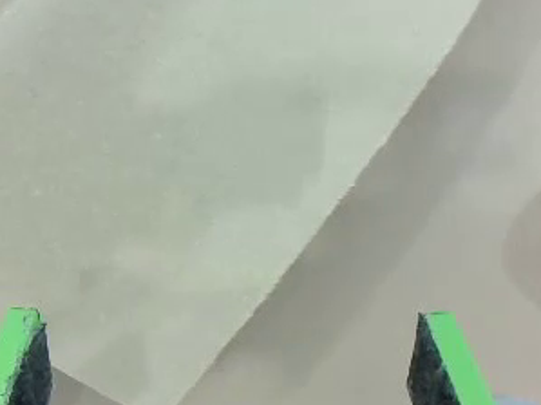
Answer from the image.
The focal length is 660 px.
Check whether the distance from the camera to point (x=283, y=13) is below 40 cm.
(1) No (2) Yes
(2) Yes

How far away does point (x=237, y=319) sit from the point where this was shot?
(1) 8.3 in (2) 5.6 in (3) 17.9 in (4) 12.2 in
(1) 8.3 in

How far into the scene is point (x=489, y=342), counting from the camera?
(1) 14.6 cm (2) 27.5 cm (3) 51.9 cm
(2) 27.5 cm

